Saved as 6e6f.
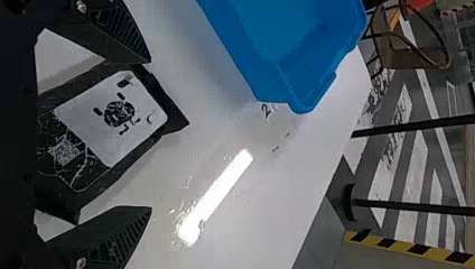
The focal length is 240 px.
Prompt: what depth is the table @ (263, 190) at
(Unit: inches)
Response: 14.6 inches

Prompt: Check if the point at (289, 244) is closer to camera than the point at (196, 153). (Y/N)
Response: N

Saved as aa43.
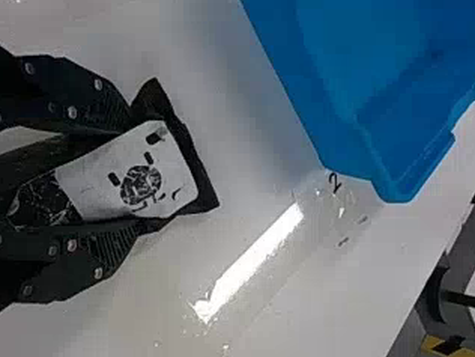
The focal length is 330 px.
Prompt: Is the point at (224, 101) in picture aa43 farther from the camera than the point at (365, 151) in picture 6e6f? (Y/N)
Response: N

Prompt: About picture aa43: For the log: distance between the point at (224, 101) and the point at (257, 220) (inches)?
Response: 4.6 inches

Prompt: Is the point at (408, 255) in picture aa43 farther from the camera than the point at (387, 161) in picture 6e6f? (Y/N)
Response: N

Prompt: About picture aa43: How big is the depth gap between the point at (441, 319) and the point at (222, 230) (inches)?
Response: 56.7 inches

